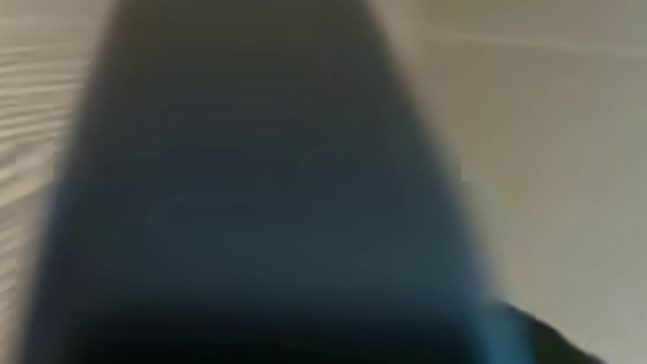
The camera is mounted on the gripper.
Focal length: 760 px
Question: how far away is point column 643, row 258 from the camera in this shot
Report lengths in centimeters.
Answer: ~97.9 cm

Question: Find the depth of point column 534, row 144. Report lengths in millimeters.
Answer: ~991 mm

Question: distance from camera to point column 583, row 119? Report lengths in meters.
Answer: ~0.968 m

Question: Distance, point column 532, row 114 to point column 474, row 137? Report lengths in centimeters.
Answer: ~7.3 cm

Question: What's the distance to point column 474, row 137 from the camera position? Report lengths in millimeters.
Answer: ~1014 mm

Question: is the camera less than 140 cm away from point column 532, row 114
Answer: Yep

